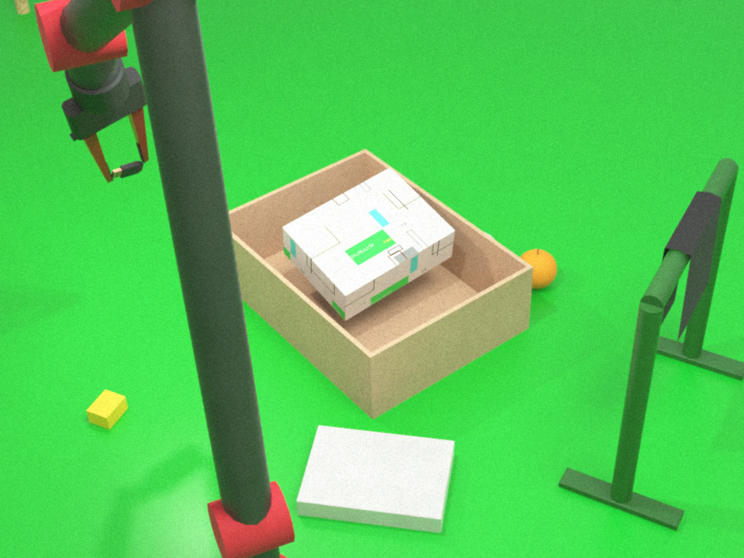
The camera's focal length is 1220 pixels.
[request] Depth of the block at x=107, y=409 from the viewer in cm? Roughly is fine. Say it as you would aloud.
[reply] One hundred seventy centimetres
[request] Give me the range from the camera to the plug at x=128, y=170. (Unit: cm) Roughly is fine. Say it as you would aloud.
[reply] One hundred fifty-seven centimetres
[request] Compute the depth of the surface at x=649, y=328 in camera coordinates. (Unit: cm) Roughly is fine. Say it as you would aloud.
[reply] One hundred thirty-seven centimetres
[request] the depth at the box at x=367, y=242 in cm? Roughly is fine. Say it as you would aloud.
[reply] One hundred seventy-nine centimetres
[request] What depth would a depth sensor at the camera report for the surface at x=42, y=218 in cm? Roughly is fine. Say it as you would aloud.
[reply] Two hundred nine centimetres
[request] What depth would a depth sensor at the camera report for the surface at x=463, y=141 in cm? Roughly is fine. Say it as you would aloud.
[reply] Two hundred twenty-four centimetres
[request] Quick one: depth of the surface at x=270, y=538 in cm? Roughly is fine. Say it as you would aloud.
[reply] One hundred thirty-six centimetres
